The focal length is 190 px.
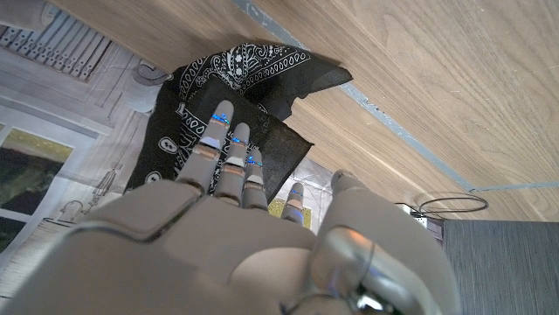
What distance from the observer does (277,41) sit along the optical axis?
29.2 cm

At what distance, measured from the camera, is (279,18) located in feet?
0.866

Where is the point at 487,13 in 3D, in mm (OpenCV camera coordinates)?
(207, -140, 196)

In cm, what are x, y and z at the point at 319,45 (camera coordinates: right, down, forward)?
(5.2, -15.7, 27.9)

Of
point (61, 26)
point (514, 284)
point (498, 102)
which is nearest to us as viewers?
point (498, 102)

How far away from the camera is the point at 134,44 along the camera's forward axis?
1.285 feet

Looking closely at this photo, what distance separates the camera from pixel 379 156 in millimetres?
470

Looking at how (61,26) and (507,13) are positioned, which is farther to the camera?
(61,26)

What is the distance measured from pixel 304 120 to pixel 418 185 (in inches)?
14.64

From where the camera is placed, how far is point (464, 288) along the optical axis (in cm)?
139.5

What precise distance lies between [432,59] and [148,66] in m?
0.549

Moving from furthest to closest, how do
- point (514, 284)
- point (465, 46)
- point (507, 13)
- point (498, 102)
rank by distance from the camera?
point (514, 284) → point (498, 102) → point (465, 46) → point (507, 13)

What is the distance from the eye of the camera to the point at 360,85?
314 mm

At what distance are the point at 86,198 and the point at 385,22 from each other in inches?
21.50

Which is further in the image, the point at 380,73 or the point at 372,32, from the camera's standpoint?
the point at 380,73

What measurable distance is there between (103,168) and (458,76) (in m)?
0.609

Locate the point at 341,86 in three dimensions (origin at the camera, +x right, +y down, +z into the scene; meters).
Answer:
(0.098, -0.122, 0.327)

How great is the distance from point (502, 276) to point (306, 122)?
70.72 inches

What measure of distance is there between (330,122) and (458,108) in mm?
204

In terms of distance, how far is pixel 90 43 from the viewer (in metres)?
0.409

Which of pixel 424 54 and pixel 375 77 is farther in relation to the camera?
pixel 375 77

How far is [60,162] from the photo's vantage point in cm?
35.9

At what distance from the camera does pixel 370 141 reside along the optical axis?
432 mm
